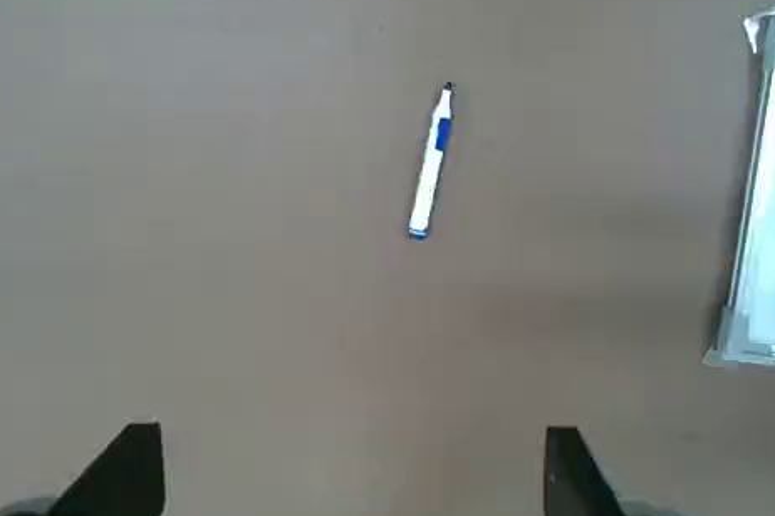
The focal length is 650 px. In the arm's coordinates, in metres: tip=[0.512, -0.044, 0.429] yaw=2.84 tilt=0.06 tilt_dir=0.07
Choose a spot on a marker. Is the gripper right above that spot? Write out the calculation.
Marker: pixel (443, 111)
Going straight down, the gripper lands at: (418, 212)
Offset right in the image ≈ 0.021 m
Offset up in the image ≈ 0.087 m
Image right, in the arm's axes = (cos(yaw), sin(yaw)) = (cos(2.84), sin(2.84)) = (-0.955, 0.297)
Image up, in the arm's axes = (-sin(yaw), cos(yaw)) = (-0.297, -0.955)
Move = offset right * image right + offset up * image up = 0.021 * (-0.955, 0.297) + 0.087 * (-0.297, -0.955) = (-0.046, -0.077) m
Goal = tip + move = (0.512, -0.044) + (-0.046, -0.077) = (0.466, -0.121) m
Length of the move = sqrt((-0.046)^2 + (-0.077)^2) = 0.090 m
Lined up (within 0.02 m)? 0.090 >= 0.02, so no
